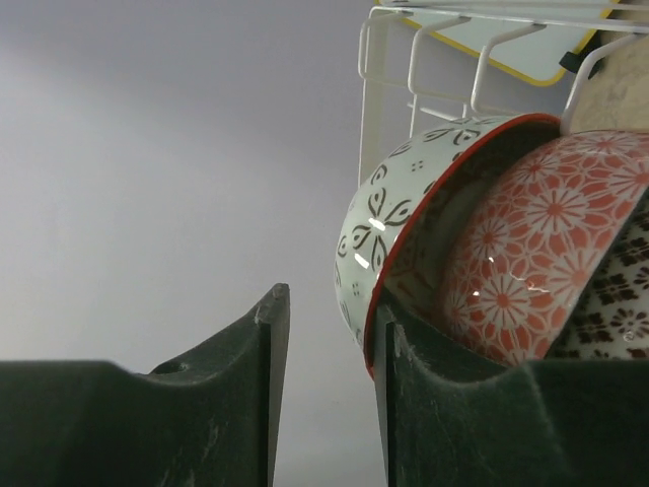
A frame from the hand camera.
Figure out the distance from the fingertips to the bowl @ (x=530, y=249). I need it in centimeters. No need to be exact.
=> 7
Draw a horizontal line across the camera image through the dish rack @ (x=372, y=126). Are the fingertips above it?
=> no
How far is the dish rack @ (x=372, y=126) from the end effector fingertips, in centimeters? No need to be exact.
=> 15
